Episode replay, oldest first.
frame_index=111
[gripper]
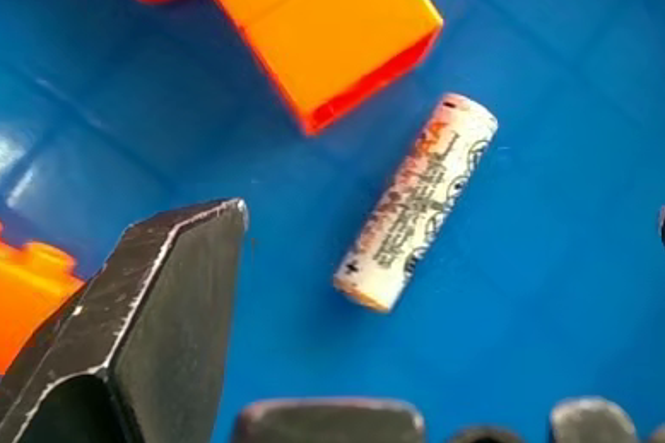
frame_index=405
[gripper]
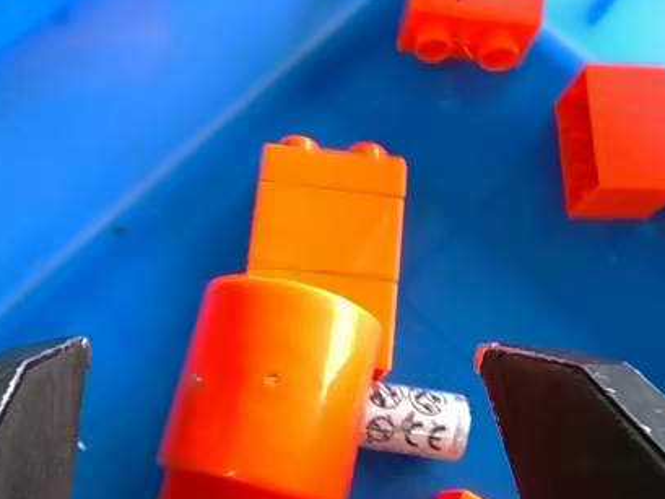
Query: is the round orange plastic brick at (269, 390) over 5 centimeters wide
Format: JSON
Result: {"value": false}
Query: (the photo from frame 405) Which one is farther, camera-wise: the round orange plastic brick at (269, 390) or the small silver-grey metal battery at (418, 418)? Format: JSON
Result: {"value": "small silver-grey metal battery"}
